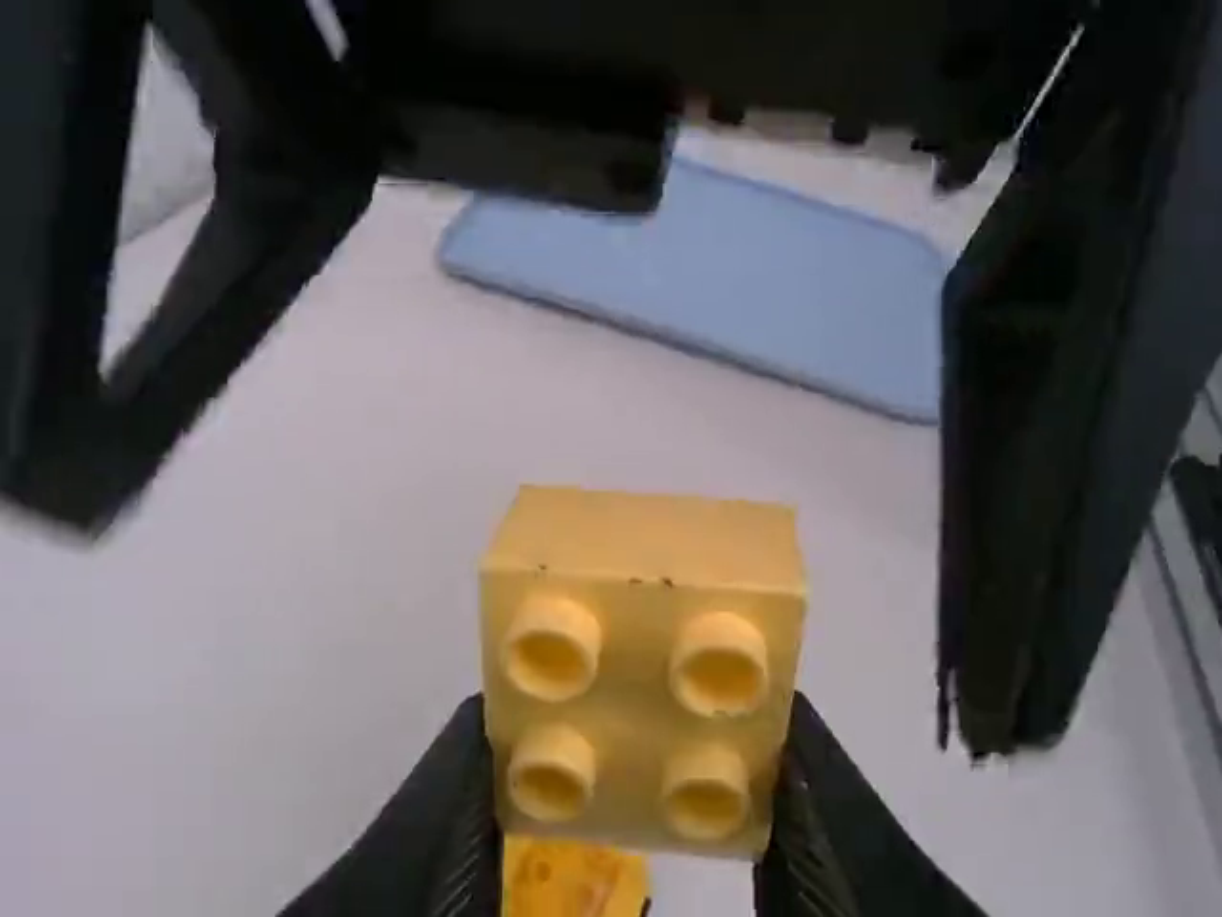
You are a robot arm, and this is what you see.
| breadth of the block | 0.033 meters |
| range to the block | 0.077 meters |
